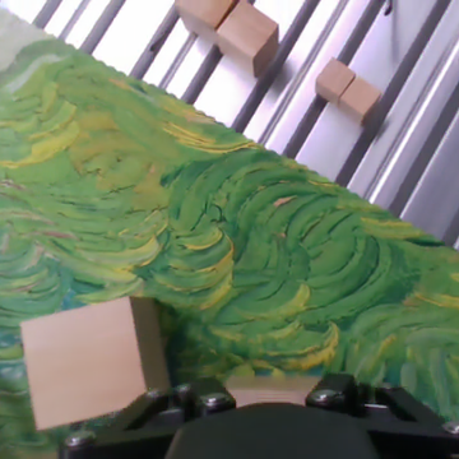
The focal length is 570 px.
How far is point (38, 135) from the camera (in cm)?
38.9
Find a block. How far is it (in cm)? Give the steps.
Location: (93, 346)
Edges: (26, 376), (162, 346)
Apparent span = sqrt((162 - 26)**2 + (376 - 346)**2) = 139 px
Real span ~ 7.6 cm
Distance from the camera = focal length * real span / apparent span = 570 * 7.6 / 139 = 31.2 cm
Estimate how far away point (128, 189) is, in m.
0.38
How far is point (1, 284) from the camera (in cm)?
37.4
